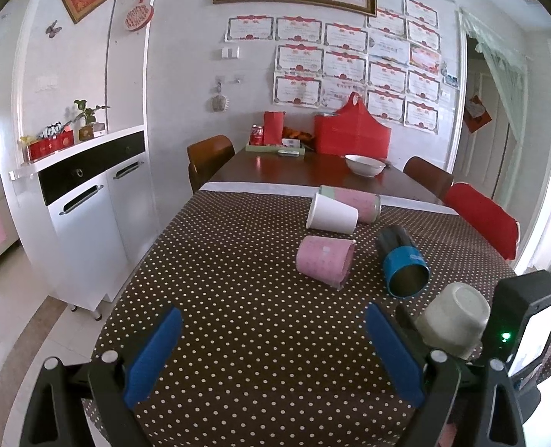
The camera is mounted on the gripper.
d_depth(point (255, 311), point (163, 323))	193 millimetres
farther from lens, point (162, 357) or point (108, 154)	point (108, 154)
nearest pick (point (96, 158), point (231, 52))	point (96, 158)
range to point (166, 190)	1571 millimetres
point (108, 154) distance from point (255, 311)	1248 millimetres
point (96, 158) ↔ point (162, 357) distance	1259 millimetres
